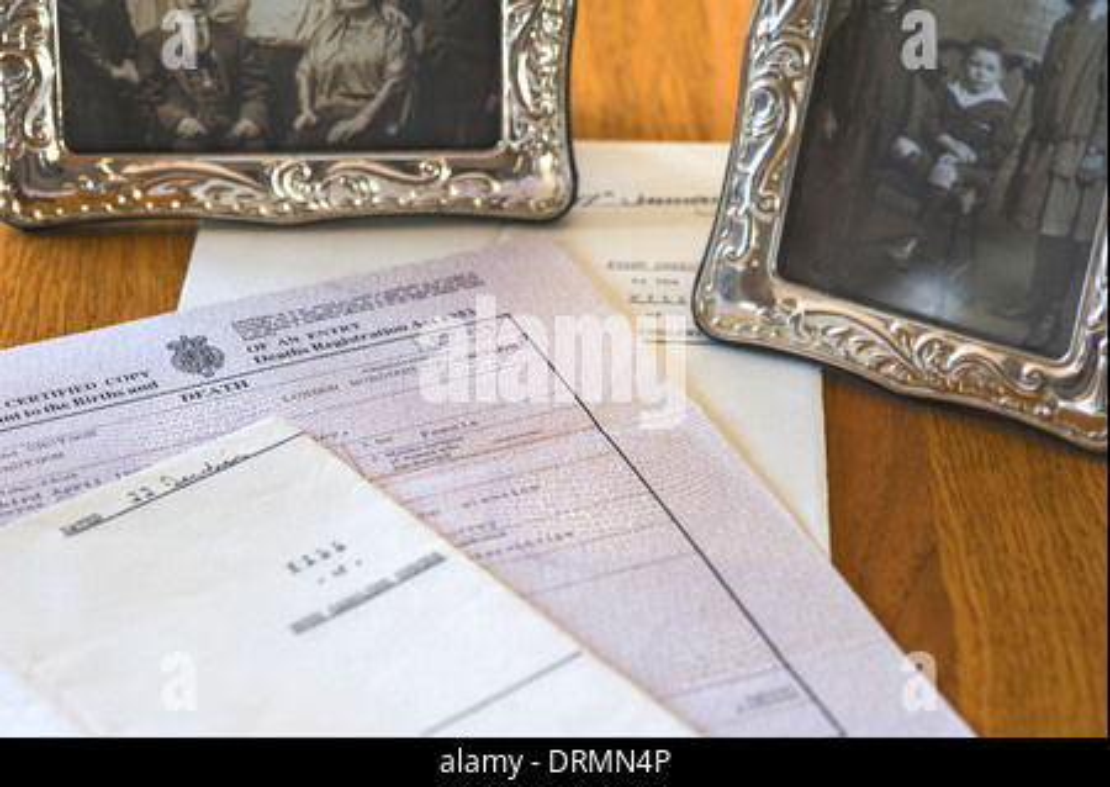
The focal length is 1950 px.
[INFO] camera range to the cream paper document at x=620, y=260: 623mm
